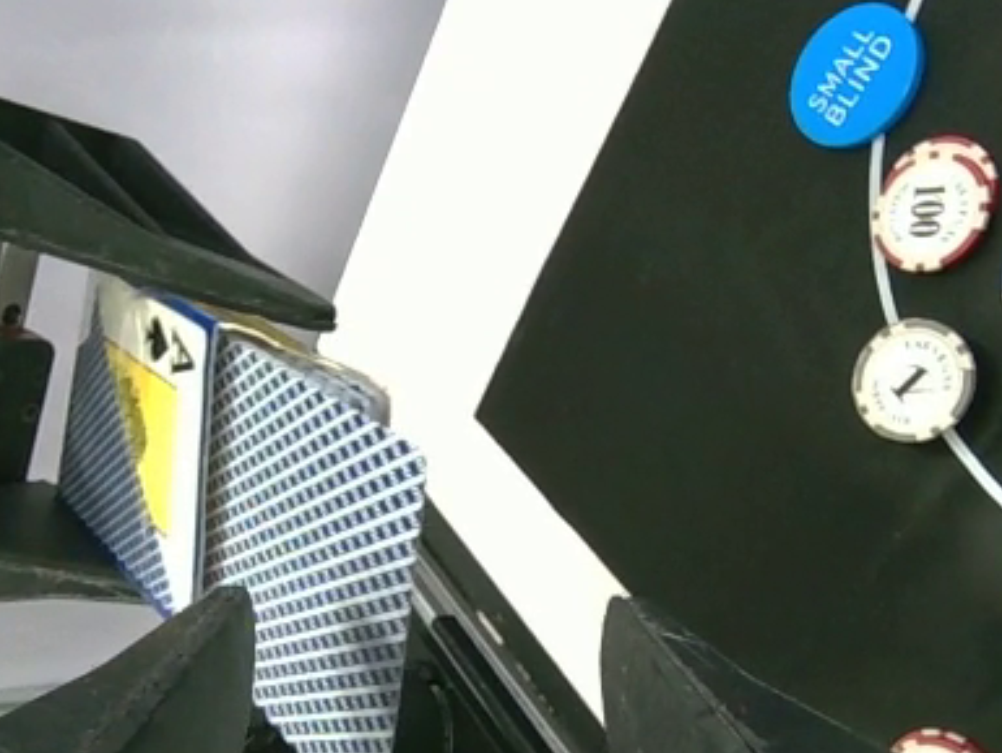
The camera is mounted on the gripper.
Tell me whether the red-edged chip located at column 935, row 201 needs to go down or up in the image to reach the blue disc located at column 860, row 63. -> up
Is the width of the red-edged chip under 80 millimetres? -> yes
